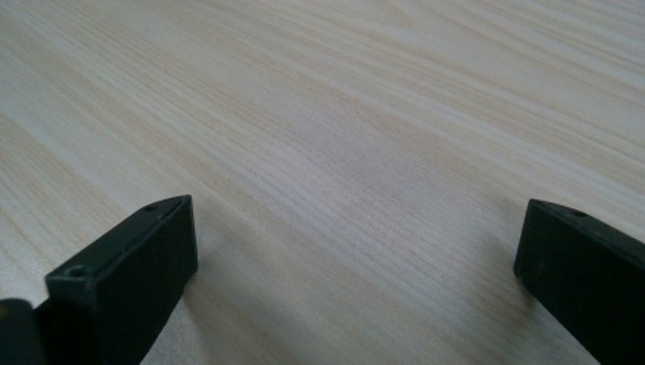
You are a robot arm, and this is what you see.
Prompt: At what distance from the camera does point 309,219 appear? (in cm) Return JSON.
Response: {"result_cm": 10.4}

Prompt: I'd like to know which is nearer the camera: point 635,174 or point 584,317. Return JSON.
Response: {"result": "point 584,317"}

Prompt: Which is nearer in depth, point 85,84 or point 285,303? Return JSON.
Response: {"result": "point 285,303"}

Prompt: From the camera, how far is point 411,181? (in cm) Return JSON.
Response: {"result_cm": 11.0}

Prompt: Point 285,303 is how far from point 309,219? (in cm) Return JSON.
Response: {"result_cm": 2.6}

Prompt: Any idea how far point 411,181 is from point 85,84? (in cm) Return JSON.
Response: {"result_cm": 13.0}

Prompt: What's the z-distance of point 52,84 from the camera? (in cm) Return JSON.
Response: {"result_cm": 12.9}

